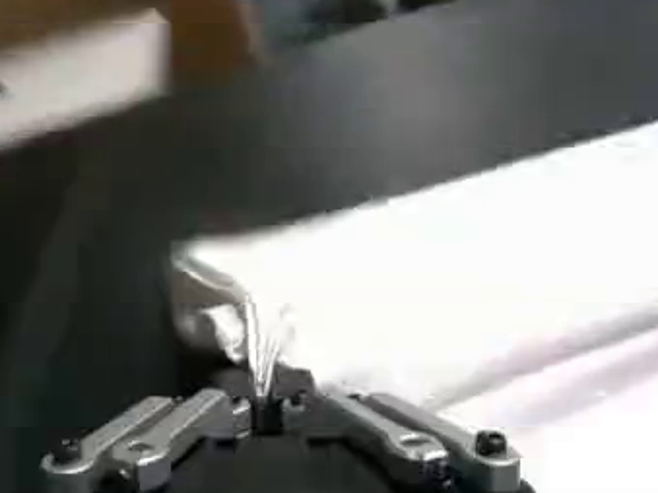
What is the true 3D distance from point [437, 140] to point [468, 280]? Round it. about 14 centimeters
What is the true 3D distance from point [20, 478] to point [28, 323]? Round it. about 11 centimeters
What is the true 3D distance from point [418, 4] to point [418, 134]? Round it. about 152 centimeters
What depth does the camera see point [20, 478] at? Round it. about 24 centimeters
